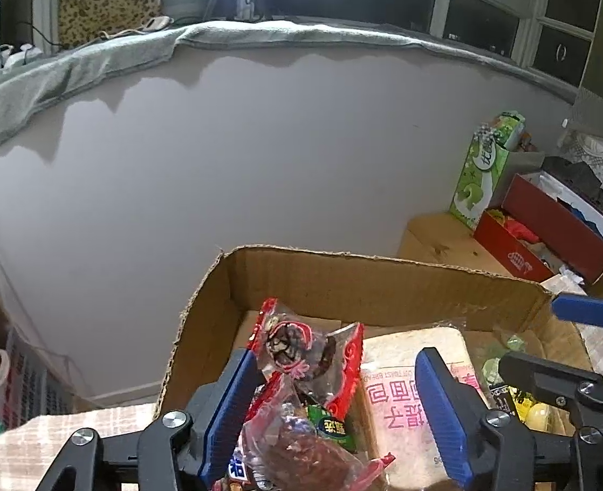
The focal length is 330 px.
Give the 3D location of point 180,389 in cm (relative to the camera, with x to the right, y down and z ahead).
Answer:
(-6.5, 7.3, 15.5)

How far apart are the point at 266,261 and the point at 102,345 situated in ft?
2.146

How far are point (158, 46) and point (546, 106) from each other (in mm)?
982

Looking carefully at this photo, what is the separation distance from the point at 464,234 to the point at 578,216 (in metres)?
0.321

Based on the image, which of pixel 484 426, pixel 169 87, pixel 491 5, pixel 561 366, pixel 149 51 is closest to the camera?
pixel 484 426

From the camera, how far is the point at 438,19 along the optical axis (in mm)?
1190

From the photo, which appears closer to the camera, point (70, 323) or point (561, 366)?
point (561, 366)

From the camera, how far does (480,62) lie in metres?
0.571

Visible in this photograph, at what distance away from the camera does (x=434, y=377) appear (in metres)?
0.093

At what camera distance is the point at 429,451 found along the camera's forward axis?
13.8 cm

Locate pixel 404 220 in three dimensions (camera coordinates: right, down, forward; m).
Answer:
(0.254, -0.065, 0.795)

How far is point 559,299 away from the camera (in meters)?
0.157

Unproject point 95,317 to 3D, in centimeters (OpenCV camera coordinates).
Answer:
(-44.7, 14.3, 60.4)

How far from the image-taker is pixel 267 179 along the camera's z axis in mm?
585

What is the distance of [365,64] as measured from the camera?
51.0 centimetres

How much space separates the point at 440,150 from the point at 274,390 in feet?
2.315

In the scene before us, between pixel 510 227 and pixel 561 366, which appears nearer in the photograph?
pixel 561 366

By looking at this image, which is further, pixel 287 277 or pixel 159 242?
pixel 159 242

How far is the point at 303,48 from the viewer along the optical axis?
1.512ft

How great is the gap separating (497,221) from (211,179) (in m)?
0.620

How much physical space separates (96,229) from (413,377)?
54.9 cm

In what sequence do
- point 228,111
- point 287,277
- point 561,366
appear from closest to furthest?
point 561,366 → point 287,277 → point 228,111

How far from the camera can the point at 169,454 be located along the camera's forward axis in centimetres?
6.3
